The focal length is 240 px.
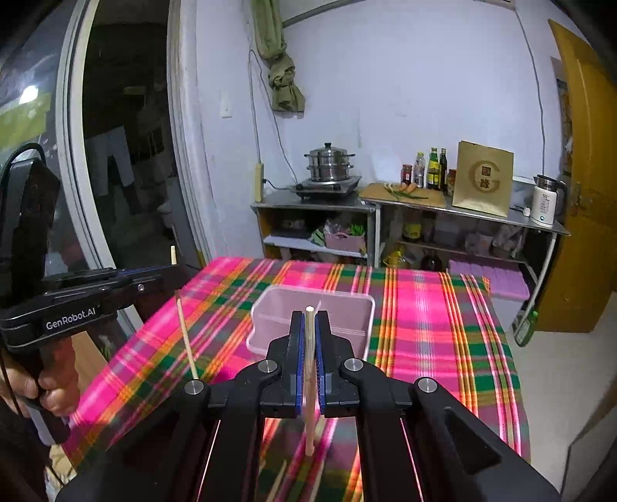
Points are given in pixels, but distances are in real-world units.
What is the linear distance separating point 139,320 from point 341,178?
131.9cm

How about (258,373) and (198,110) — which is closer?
(258,373)

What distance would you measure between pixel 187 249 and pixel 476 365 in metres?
2.14

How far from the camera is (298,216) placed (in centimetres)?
149.1

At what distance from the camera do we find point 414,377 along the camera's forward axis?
0.31m

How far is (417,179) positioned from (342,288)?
3.712 feet

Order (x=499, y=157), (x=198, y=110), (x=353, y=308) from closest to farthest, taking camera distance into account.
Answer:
(x=353, y=308)
(x=499, y=157)
(x=198, y=110)

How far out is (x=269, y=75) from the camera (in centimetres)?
125.1

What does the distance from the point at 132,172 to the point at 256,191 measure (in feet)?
5.96

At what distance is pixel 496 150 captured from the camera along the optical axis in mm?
701

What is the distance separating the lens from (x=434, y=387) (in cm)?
6.4

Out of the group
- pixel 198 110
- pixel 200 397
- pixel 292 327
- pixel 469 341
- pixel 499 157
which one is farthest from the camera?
pixel 198 110

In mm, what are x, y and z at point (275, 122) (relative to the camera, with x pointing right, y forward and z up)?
(-214, 1430, 939)

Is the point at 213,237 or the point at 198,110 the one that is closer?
the point at 198,110

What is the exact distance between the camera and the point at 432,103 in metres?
1.06

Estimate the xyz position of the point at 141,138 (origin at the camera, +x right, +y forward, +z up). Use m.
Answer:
(-1.952, 2.022, 1.427)

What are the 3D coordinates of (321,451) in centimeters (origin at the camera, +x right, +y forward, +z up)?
(1.8, 23.1, -24.7)

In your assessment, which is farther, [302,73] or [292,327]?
[302,73]

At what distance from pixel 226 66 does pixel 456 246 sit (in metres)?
1.74

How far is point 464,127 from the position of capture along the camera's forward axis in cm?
104.1

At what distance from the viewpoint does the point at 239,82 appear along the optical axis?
1069 mm

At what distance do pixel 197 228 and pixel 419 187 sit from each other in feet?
4.47

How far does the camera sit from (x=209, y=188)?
1.14 m
